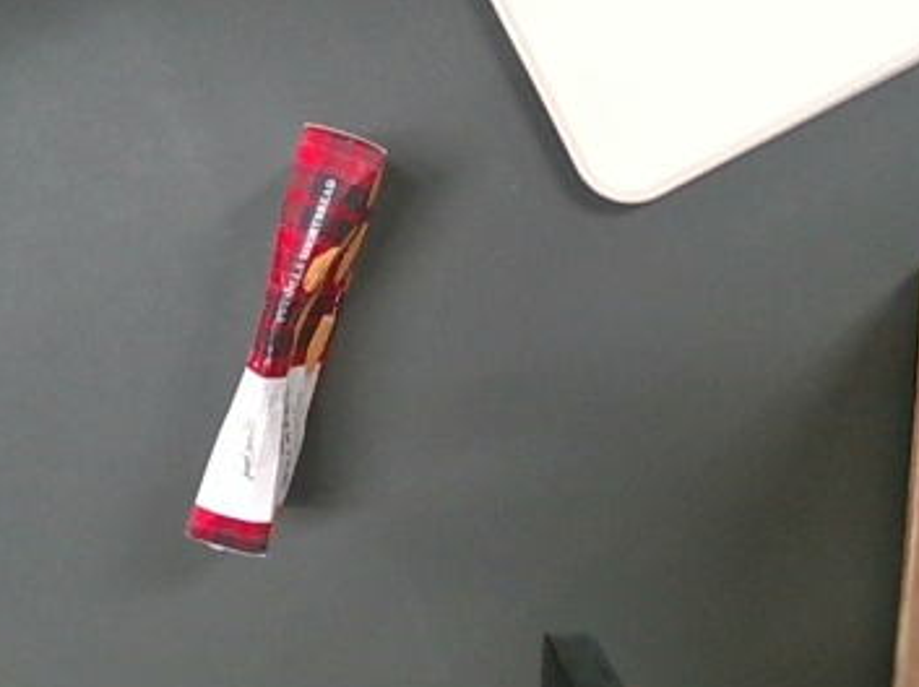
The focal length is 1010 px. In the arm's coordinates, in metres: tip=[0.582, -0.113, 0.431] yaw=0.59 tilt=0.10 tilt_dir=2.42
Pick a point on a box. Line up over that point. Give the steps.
Box: pixel (290, 339)
Going straight down, the gripper lands at: (307, 368)
Offset right in the image: about -0.006 m
Offset up in the image: about 0.021 m
Image right, in the arm's axes = (cos(yaw), sin(yaw)) = (cos(0.59), sin(0.59)) = (0.831, 0.556)
Image up, in the arm's axes = (-sin(yaw), cos(yaw)) = (-0.556, 0.831)
Move = offset right * image right + offset up * image up = -0.006 * (0.831, 0.556) + 0.021 * (-0.556, 0.831) = (-0.017, 0.014) m
Target = tip + move = (0.582, -0.113) + (-0.017, 0.014) = (0.565, -0.099) m
Distance to move = sqrt((-0.017)^2 + 0.014^2) = 0.022 m
Lined up before moving (within 0.02 m)? 0.022 >= 0.02, so no
